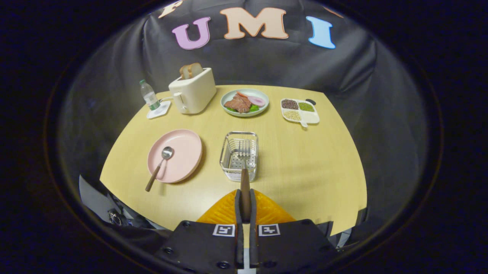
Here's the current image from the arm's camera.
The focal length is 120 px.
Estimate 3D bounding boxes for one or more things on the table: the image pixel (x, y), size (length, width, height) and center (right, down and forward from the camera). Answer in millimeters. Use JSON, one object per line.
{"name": "pink plate", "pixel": [186, 145], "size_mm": [221, 207, 25], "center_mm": [-240, 65, 372]}

